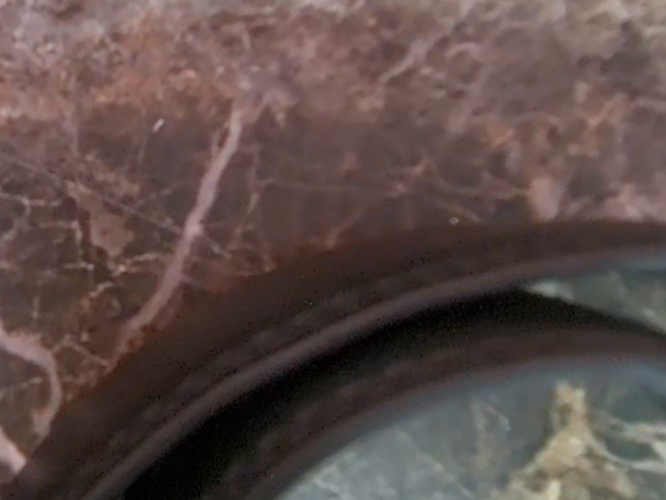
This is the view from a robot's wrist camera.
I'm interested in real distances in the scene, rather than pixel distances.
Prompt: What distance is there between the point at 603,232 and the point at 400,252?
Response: The vector from the point at 603,232 to the point at 400,252 has a length of 1.0 inches.

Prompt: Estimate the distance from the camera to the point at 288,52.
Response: As far as I can tell, the point at 288,52 is 3.9 inches from the camera.

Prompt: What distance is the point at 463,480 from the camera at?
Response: The camera is separated from the point at 463,480 by 4.3 inches.

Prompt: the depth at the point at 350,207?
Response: The point at 350,207 sits 4.0 inches from the camera.

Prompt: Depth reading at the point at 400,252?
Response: The camera's distance to the point at 400,252 comes out to 4.1 inches.

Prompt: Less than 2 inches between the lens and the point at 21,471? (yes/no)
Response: No

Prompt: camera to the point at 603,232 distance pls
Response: Relative to the camera, the point at 603,232 sits at a depth of 4.2 inches.

